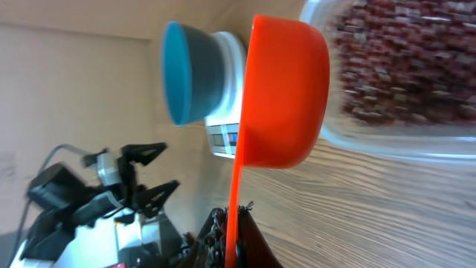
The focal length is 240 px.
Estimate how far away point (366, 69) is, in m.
0.165
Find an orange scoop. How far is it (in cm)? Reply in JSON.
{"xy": [286, 74], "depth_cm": 9.3}
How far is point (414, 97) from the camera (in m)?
0.147
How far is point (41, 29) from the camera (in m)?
0.856
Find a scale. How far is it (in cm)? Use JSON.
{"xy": [222, 120], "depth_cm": 43.6}
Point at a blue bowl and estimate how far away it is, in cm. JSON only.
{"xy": [192, 60], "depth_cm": 32.4}
